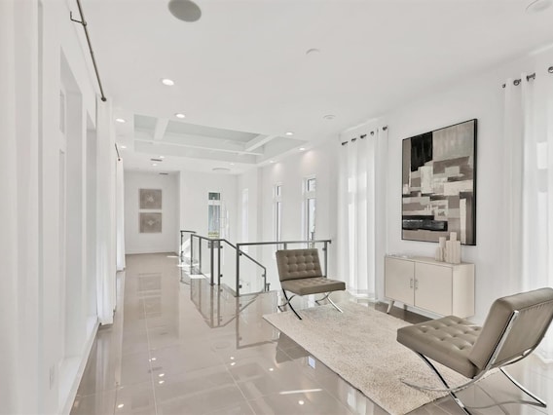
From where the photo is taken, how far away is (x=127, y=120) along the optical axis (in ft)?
16.8

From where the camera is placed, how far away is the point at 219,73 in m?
3.46

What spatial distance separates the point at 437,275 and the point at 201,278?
4.91 meters

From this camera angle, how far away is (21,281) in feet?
3.97

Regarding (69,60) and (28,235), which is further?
(69,60)

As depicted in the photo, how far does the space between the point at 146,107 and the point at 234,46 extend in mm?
2177

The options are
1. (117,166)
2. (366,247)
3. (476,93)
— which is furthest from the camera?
(117,166)

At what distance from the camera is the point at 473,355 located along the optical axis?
6.52ft

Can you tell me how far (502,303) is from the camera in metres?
1.88

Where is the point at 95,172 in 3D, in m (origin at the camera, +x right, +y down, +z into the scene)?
(-2.12, -0.40, 3.52)

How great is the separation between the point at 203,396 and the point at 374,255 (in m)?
3.47

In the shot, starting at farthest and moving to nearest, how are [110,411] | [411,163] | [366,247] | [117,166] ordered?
[117,166]
[366,247]
[411,163]
[110,411]

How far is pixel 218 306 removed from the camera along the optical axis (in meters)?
4.67

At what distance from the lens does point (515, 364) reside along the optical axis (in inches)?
113

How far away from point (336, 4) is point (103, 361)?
148 inches

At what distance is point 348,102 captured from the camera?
4.32 metres

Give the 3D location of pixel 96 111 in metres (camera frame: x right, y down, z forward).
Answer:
(-2.14, -1.14, 3.57)

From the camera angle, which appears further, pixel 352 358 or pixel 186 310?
pixel 186 310

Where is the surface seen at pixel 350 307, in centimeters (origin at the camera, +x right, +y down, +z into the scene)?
(113, 153, 457)

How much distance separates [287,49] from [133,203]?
9555mm

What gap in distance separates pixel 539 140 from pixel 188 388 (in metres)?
4.01

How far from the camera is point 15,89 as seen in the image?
1.11 meters

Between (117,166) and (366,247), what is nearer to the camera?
(366,247)
